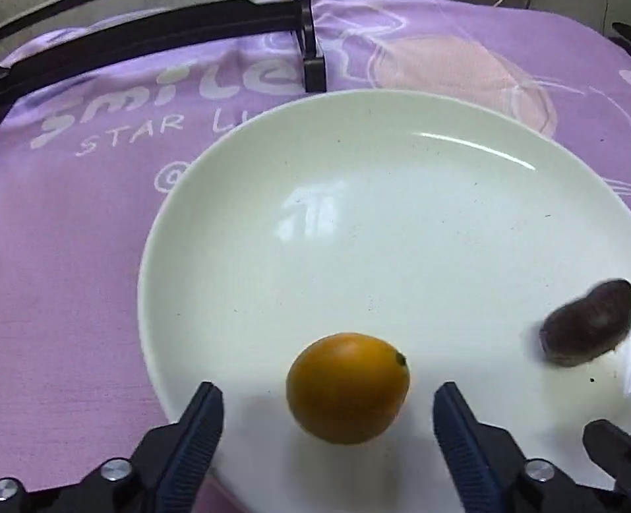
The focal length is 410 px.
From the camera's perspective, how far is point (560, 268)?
188 millimetres

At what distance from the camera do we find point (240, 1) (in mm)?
302

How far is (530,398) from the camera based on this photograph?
0.484ft

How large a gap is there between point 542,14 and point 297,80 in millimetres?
387

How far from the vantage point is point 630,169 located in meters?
0.24

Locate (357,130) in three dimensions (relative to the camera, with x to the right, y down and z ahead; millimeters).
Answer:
(24, -76, 234)

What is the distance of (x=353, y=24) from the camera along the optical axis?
372 millimetres

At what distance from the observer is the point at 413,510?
12.1 centimetres

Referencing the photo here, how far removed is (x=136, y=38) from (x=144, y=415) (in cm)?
32.1

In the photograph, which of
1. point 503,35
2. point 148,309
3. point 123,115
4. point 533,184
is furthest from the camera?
point 503,35

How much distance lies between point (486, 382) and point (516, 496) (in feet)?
0.31

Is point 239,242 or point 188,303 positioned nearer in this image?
point 188,303

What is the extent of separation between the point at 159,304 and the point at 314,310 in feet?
0.22

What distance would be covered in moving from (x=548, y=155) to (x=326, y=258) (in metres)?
0.15

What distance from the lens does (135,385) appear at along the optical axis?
159 mm

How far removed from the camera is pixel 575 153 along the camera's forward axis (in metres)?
0.25

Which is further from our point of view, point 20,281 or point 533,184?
point 533,184

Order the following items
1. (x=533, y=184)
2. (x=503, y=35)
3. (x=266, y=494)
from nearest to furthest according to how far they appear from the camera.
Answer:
(x=266, y=494), (x=533, y=184), (x=503, y=35)

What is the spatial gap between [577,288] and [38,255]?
1.002ft

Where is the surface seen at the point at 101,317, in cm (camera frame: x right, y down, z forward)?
(-10.6, 2.8, 18.0)

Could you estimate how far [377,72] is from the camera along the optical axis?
0.31 meters

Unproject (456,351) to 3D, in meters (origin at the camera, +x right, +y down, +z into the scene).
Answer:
(0.061, 0.040, 0.163)

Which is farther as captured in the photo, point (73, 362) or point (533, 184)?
point (533, 184)
